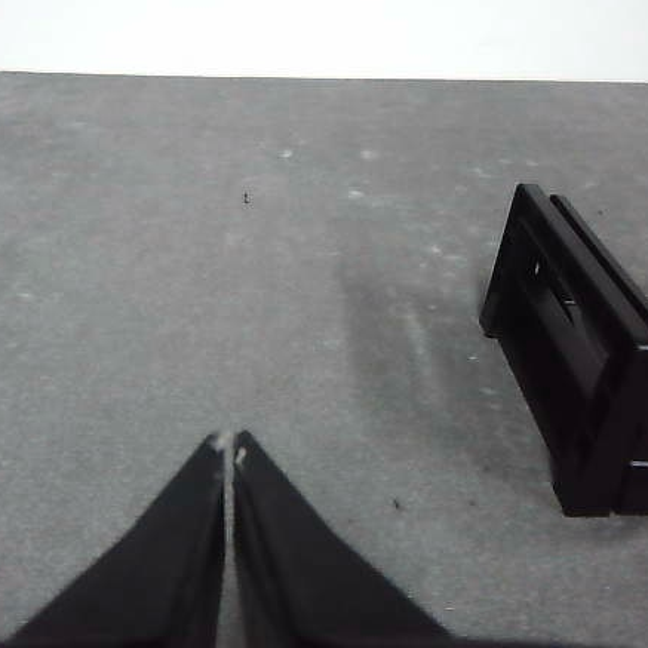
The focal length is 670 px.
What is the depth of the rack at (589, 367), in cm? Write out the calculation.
True size: about 11.1 cm
Edges: (585, 224), (585, 516)
Apparent size = 516 - 224 = 292 px
Depth = focal length * true size / apparent size = 670 * 11.1 / 292 = 25.5 cm
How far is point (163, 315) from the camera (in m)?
0.355
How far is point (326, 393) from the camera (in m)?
0.305
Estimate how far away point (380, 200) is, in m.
0.465
